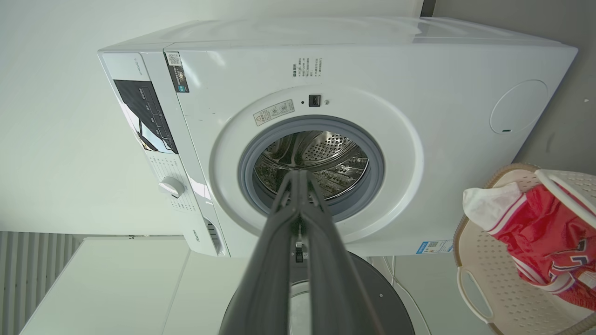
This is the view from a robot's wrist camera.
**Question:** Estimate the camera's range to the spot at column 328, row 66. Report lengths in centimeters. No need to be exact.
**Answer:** 37 cm

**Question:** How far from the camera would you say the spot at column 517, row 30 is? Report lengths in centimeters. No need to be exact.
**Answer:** 50 cm

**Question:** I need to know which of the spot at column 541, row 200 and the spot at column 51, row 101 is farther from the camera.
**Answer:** the spot at column 51, row 101

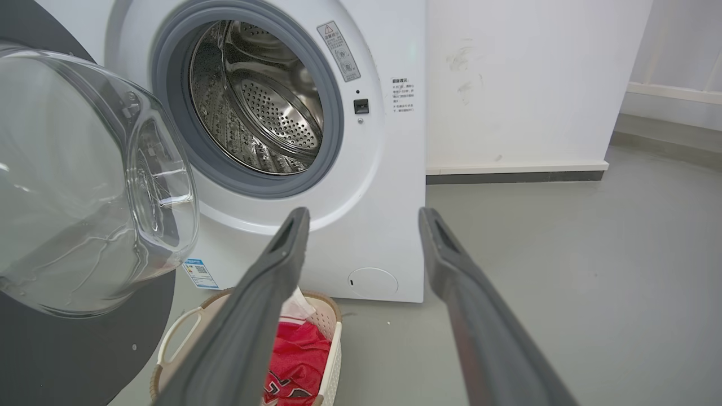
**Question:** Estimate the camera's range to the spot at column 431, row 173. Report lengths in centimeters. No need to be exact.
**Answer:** 110 cm

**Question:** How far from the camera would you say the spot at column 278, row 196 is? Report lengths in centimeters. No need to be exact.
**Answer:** 55 cm

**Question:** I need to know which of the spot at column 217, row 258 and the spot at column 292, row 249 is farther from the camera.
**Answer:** the spot at column 217, row 258

